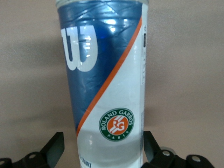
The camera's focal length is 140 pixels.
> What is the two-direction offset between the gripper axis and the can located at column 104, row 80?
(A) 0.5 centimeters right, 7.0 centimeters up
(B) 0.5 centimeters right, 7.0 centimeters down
A
